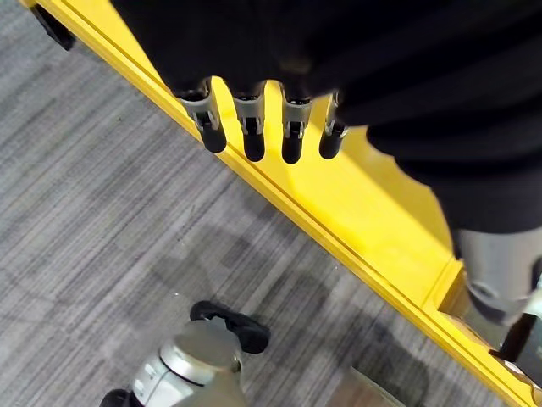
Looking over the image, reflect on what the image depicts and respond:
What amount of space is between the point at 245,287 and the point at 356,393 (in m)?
0.342

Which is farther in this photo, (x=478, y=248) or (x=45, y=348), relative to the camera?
(x=45, y=348)

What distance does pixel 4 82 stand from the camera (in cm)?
54.7

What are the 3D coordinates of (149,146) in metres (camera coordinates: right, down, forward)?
(-0.273, -0.158, 0.575)

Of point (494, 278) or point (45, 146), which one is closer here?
point (494, 278)

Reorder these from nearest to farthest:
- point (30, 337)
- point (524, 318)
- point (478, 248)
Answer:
point (478, 248) < point (524, 318) < point (30, 337)

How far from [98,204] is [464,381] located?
0.936m

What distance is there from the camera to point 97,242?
552 mm

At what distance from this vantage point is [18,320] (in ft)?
1.688

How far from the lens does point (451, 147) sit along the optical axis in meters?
0.053

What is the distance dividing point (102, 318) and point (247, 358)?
312 mm

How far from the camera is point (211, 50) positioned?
7.2 cm

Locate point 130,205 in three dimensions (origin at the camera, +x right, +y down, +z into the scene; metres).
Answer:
(-0.309, -0.029, 0.568)

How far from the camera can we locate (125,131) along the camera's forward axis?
0.570m

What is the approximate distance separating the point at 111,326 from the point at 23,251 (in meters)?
0.229

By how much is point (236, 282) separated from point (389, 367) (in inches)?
16.07

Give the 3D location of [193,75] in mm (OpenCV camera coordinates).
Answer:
(-26, -45, 83)

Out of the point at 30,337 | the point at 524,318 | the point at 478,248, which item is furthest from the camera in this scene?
the point at 30,337

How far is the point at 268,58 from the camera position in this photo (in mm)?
68

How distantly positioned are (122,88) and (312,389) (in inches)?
30.74

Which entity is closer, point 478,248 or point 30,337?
point 478,248

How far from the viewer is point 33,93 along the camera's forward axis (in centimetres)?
55.5

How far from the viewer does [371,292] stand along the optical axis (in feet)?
2.080
